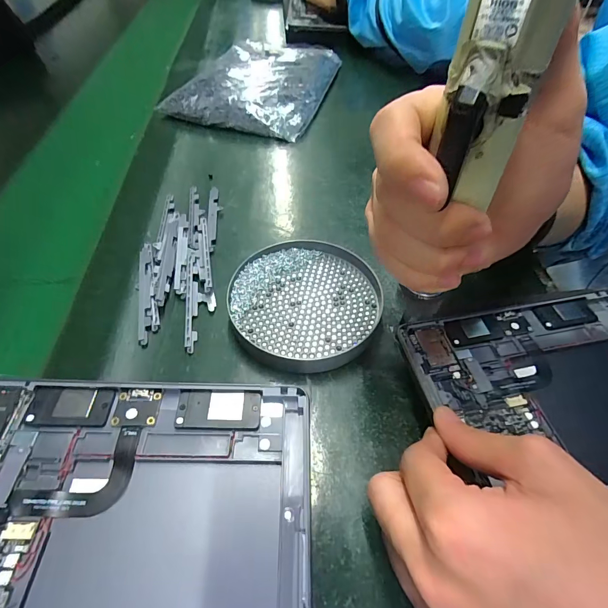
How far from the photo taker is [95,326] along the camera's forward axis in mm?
269

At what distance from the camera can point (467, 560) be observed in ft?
0.412

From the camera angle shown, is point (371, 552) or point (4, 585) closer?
point (4, 585)

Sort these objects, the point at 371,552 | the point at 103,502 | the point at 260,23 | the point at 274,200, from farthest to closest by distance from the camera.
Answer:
the point at 260,23 → the point at 274,200 → the point at 371,552 → the point at 103,502

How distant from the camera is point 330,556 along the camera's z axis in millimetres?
188

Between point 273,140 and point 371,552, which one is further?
point 273,140

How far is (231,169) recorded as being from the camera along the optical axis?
0.416 m

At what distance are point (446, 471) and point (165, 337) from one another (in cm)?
20.5

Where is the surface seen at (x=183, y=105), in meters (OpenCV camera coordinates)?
(-0.148, -0.244, 0.452)

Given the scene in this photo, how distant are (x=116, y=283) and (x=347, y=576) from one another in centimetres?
25.7

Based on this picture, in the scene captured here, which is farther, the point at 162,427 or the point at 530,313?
the point at 530,313

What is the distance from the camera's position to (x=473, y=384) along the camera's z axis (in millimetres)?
224

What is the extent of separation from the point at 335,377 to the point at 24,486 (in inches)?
6.81

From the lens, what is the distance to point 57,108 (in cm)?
65.1

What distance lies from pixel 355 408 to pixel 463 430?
7.1 cm

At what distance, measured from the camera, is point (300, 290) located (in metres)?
0.292

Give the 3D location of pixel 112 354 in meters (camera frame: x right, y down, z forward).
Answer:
(-0.133, 0.035, 0.256)

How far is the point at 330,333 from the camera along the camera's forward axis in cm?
26.7

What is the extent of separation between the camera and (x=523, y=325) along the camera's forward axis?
0.830 feet

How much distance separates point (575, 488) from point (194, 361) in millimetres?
219

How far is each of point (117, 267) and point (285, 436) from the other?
21.8cm

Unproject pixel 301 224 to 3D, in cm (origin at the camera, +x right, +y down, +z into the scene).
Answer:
(-0.2, -7.5, 35.1)

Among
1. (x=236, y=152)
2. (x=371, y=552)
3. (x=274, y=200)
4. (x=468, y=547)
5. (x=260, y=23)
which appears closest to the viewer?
(x=468, y=547)
